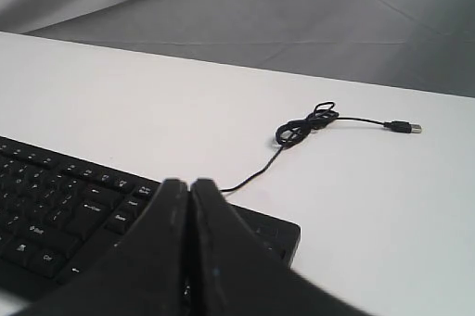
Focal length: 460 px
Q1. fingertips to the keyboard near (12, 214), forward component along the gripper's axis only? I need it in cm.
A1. That'd be 22.0 centimeters.

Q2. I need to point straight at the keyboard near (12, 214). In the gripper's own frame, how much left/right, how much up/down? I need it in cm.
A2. The gripper should go 13.6 centimeters to the left and 13.8 centimeters down.

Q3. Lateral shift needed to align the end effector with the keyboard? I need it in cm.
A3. Something like 13.6 centimeters to the left.

